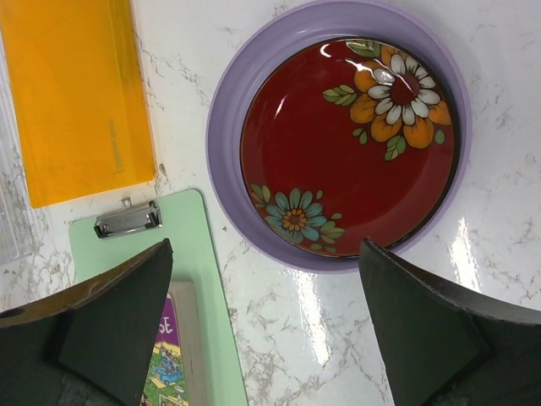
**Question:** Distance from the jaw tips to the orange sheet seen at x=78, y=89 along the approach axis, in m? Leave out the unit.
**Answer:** 0.272

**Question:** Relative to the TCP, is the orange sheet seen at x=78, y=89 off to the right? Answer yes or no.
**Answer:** no

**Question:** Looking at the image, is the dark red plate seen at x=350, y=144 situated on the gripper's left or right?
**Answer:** right

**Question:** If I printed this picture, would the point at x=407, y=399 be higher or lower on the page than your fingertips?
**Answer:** lower

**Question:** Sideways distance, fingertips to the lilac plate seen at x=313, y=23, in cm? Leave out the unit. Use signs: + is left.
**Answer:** -3.6

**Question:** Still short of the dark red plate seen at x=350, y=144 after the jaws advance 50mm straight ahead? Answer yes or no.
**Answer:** yes

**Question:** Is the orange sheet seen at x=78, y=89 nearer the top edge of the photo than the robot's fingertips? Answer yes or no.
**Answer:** yes

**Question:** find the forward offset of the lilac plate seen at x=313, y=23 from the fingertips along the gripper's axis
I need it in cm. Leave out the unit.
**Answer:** 17.8

